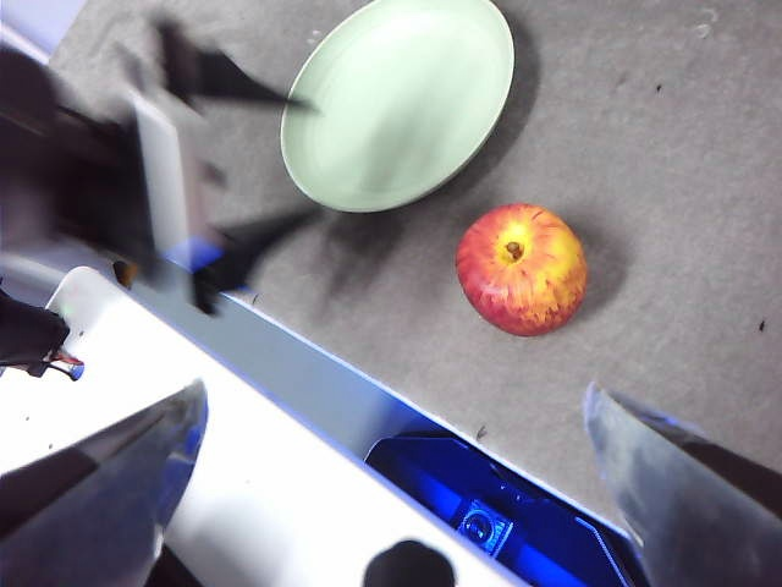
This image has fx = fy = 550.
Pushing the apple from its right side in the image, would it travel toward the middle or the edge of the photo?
the middle
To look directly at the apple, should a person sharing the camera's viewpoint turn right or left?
right
